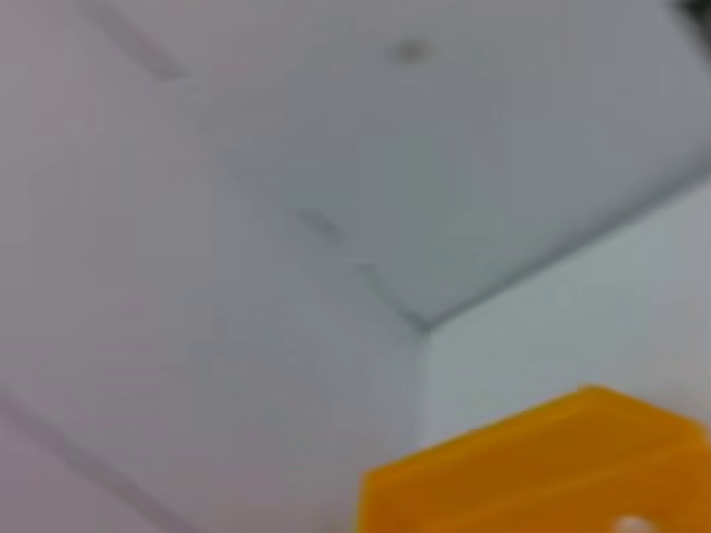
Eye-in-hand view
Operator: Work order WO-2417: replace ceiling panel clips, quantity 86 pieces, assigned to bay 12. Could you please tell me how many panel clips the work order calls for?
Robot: The work order calls for 86 pieces.
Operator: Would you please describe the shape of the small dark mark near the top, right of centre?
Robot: A small, roughly oval spot
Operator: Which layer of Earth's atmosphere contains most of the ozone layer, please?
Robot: The stratosphere
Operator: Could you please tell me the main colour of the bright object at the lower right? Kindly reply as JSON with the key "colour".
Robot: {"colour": "orange"}
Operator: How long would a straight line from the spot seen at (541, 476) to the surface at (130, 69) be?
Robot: approximately 19.6 in
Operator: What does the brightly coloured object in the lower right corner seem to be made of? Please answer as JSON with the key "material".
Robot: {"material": "plastic"}
